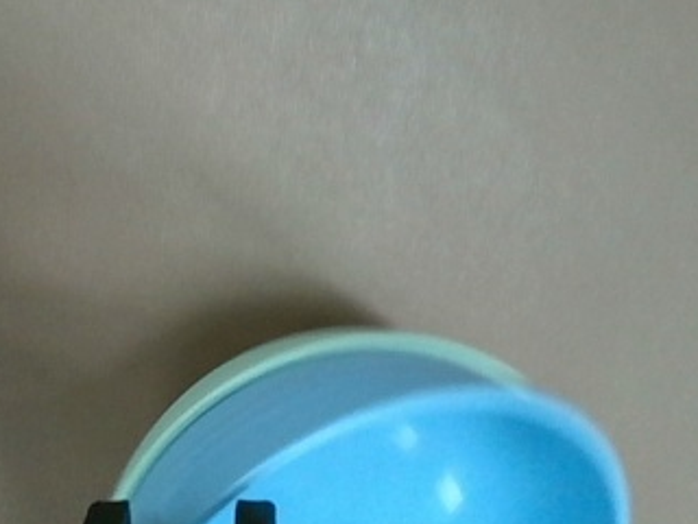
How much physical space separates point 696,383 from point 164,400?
175 millimetres

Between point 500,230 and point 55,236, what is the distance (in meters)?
0.13

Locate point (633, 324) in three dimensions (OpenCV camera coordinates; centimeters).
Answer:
(9.0, 2.0, 28.5)

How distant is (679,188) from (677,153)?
0.01 m

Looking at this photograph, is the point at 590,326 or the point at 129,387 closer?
the point at 129,387

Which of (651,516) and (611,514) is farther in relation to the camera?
(651,516)

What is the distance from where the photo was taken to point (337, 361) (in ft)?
0.74

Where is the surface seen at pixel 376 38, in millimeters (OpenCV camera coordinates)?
(7, -63, 240)

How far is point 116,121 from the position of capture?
8.87 inches

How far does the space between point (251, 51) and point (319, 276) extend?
0.07 meters

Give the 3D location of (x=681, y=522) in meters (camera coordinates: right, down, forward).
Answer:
(0.112, 0.089, 0.308)

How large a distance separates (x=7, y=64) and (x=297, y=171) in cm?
8.5

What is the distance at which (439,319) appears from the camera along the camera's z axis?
0.27 metres

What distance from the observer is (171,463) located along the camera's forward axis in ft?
0.62

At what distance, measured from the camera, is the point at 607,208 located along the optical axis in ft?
0.89

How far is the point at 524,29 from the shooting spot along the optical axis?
25.2cm

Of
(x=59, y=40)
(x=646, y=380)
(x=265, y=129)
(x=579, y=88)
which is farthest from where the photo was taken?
(x=646, y=380)

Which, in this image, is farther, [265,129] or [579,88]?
[579,88]

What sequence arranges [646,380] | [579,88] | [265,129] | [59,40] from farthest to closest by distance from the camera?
[646,380], [579,88], [265,129], [59,40]

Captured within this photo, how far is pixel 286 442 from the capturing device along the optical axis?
7.05 inches

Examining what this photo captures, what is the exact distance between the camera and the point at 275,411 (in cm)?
19.4

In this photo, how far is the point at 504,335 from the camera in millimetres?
273
